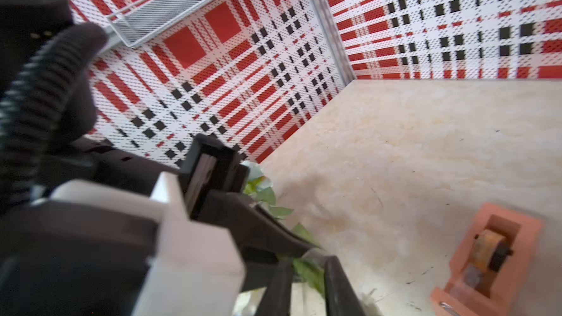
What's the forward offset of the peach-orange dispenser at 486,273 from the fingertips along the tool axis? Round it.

0.07 meters

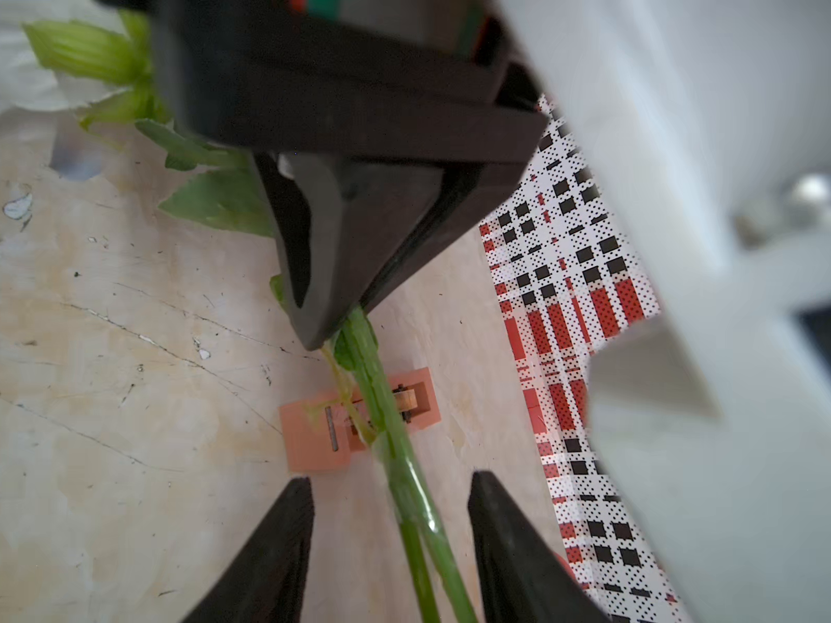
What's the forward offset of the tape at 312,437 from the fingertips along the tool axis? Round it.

0.11 meters

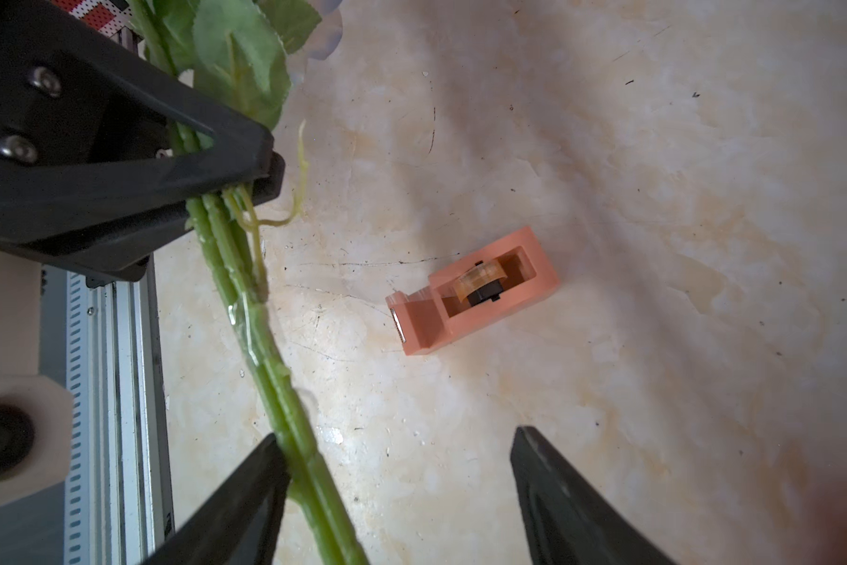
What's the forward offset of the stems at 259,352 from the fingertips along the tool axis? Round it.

0.01 meters

